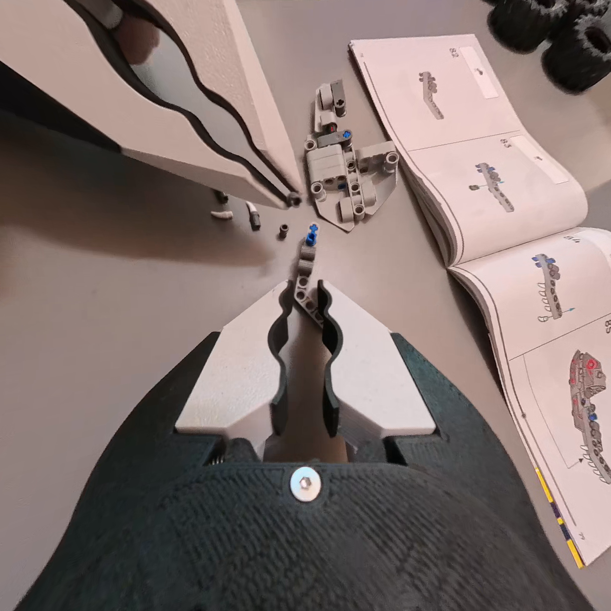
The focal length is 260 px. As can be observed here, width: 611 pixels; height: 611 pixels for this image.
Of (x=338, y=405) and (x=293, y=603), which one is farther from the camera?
(x=338, y=405)

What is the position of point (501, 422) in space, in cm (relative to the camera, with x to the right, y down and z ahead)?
(12.4, 7.4, 16.2)

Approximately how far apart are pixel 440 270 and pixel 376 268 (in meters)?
0.047

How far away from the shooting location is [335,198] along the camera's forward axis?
0.173m

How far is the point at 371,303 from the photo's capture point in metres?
0.164

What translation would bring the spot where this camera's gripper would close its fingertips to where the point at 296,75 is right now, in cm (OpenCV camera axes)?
(-0.7, -15.7, 3.8)

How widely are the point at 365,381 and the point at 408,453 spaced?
2.1 cm

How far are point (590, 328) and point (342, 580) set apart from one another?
0.785 feet

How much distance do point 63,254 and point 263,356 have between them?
13.7cm

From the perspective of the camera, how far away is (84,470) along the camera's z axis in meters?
0.121

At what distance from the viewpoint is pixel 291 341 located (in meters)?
0.151

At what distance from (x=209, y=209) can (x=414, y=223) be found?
139 millimetres

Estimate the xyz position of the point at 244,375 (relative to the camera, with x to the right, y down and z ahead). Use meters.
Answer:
(-0.018, 0.021, 0.077)

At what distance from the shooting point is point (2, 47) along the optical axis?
0.073 meters

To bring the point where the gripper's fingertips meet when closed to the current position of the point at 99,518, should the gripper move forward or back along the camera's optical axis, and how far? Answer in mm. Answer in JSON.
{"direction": "back", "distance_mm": 105}

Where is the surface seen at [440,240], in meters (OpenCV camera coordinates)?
(0.093, -0.045, 0.177)

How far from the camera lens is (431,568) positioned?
4.0cm

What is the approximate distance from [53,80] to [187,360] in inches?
3.75

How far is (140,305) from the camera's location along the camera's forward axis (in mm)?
141

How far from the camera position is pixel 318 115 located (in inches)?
6.95

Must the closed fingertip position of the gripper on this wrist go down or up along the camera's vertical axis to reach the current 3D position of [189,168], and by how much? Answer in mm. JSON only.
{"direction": "up", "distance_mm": 38}

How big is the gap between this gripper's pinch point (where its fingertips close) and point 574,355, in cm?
19.3

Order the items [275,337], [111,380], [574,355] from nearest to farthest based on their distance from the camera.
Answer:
[275,337]
[111,380]
[574,355]

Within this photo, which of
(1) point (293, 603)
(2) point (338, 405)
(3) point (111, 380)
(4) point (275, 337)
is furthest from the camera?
(3) point (111, 380)

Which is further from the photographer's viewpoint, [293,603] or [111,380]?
[111,380]

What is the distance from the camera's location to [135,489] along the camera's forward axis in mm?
52

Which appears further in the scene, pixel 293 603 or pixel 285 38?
pixel 285 38
